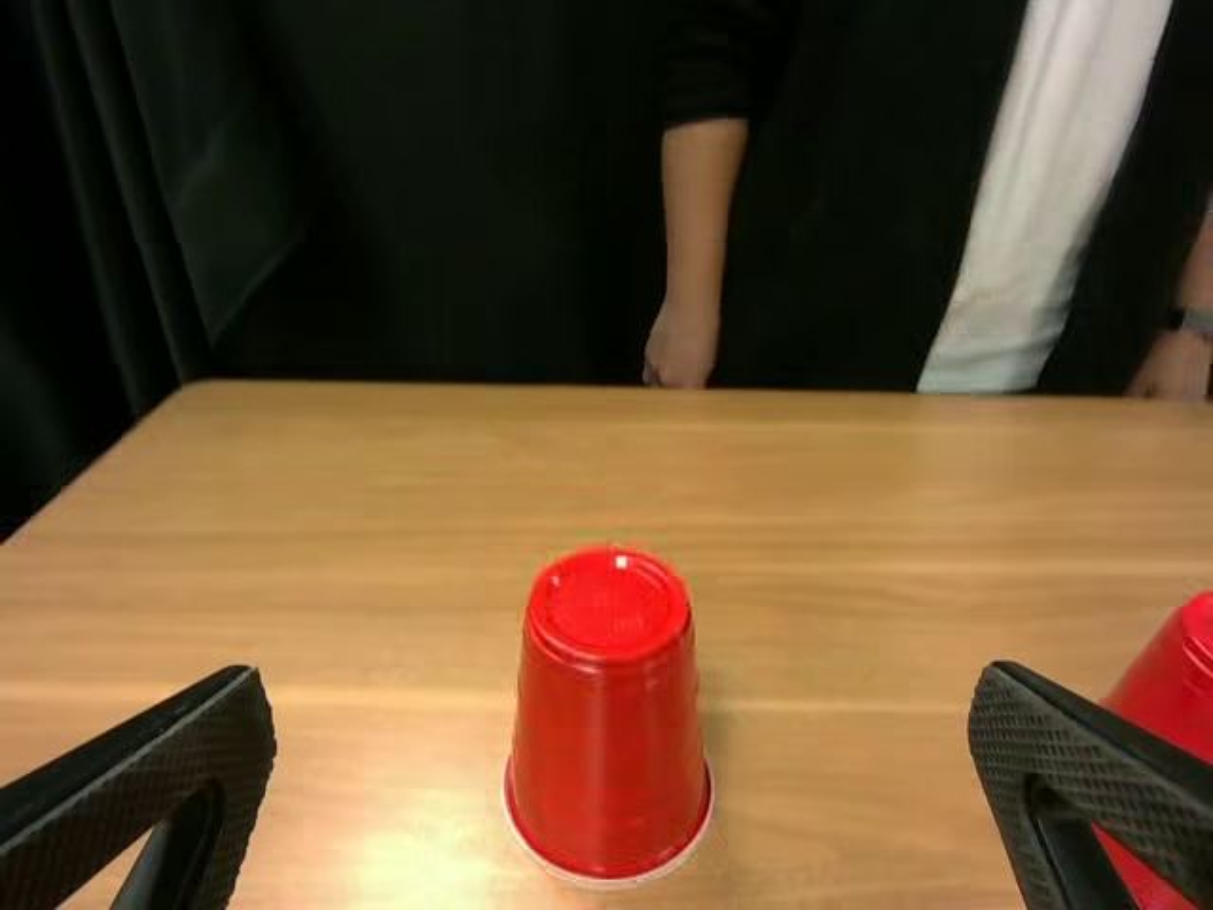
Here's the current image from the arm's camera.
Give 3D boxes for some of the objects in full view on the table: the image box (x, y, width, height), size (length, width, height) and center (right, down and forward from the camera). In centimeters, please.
red plastic cup: [504, 548, 209, 337]; [7.5, 7.4, 11.2]; [0.2, 11.1, 29.7] cm

